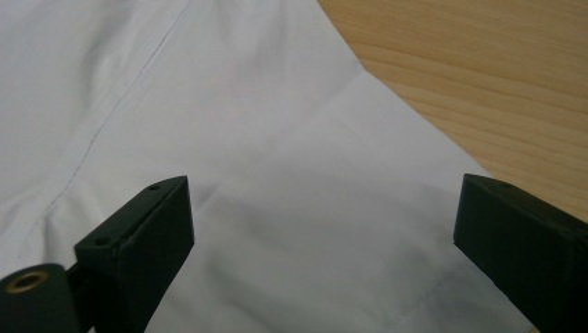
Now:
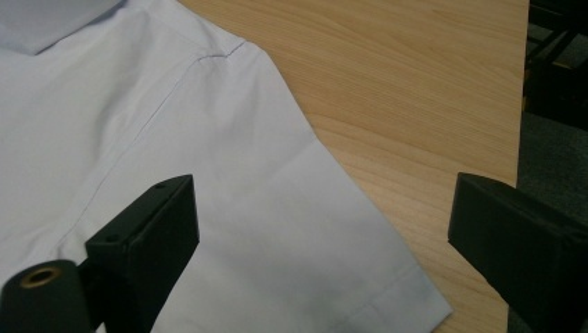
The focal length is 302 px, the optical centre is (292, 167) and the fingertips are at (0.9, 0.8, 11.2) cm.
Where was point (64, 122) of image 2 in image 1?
[42, 66]
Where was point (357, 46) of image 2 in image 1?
out of view
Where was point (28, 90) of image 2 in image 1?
out of view
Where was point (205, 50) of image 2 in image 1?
out of view
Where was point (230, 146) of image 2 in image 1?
[257, 82]
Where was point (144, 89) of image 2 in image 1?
[142, 22]
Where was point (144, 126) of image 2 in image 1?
[146, 65]
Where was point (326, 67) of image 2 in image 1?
out of view
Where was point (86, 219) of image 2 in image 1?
[80, 181]
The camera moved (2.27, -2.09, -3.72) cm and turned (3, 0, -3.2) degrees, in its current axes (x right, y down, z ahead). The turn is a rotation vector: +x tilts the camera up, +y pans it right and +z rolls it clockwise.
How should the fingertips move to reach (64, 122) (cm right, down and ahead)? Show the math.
In image 1: (42, 66)
Lens distortion: small
Without the rotation = (42, 66) rotated by (-3, 0, 3.2) degrees = (52, 70)
Shift in y = 70 − 122 = -52 px
Pixels from centre = 70 − 167 = -97 px
Depth = (focal length × move down − pixels from centre × move ahead) / shift = (302 × (-2.09) − (-97) × (-3.72)) / (-52) = (-631.18 − 360.84) / (-52) = -992.02 / (-52) = 19.1 cm
Right of the camera ≈ -14.6 cm
Down from the camera ≈ -2.9 cm
Offset = (right, down, depth) − fingertips = (-14.6, -2.9, 19.1) − (0.9, 0.8, 11.2) = (-15.5, -3.7, 7.9) cm
Between the fingers? no
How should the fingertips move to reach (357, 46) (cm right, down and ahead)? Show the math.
In image 1: out of view, so can't triangulate
Estimated depth ≈ 24.0 cm
Right of the camera = (x − centre x) × depth / focal length = (357 − 292) × 24.0 / 302 = 5.2 cm
Down from the camera = (y − centre y) × depth / focal length = (46 − 167) × 24.0 / 302 = -9.6 cm
Offset = (right, down, depth) − fingertips = (5.2, -9.6, 24.0) − (0.9, 0.8, 11.2) = (4.3, -10.4, 12.8) cm
Between the fingers? no
